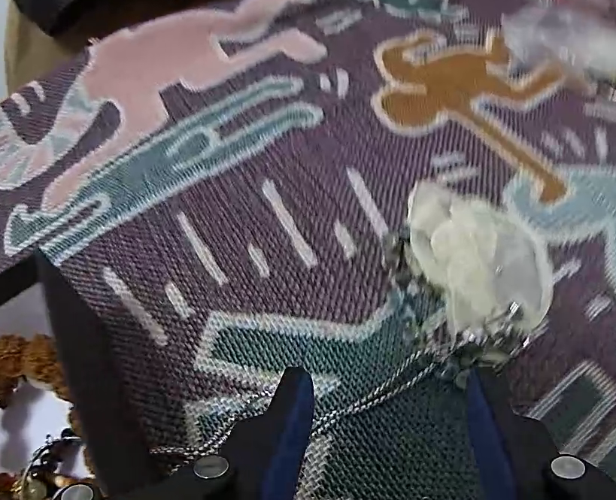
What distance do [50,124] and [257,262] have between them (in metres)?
0.23

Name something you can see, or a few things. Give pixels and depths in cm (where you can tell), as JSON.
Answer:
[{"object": "black jewelry box", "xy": [74, 331], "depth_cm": 15.7}, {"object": "small crumpled translucent pouch", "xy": [480, 263], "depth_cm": 18.2}, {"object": "silver chain", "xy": [383, 395]}]

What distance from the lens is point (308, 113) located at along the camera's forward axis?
28.8 centimetres

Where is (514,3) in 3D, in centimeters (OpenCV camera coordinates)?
(19.8, -25.4, 38.7)

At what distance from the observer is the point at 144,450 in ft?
0.53

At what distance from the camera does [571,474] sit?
0.205 ft

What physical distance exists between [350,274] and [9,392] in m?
0.17

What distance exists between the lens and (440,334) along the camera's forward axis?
0.616 ft

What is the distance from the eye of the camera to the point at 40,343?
0.17 m

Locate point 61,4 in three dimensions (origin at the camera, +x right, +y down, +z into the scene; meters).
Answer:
(-0.280, -0.262, 0.401)

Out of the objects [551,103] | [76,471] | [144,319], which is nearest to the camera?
[76,471]

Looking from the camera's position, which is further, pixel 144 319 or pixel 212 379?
pixel 144 319

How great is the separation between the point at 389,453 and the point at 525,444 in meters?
0.10

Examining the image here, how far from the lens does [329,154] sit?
26.3cm

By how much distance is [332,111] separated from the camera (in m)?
0.29

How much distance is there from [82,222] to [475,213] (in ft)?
0.71

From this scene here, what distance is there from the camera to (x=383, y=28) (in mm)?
353

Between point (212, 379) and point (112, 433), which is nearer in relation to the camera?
point (112, 433)
